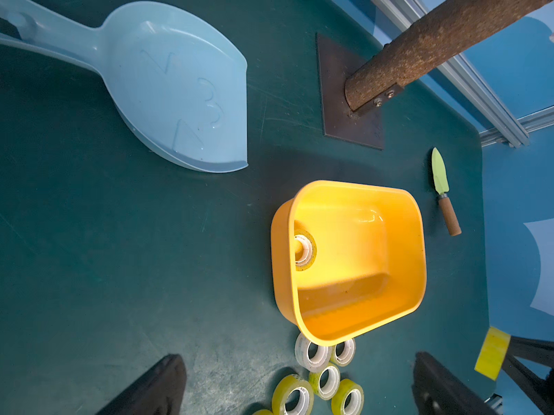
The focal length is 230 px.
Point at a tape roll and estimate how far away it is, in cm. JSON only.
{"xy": [293, 382], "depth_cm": 26.6}
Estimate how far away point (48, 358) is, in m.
0.169
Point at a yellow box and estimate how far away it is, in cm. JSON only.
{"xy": [359, 284], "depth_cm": 35.5}
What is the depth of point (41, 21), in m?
0.163
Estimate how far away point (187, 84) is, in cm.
23.1
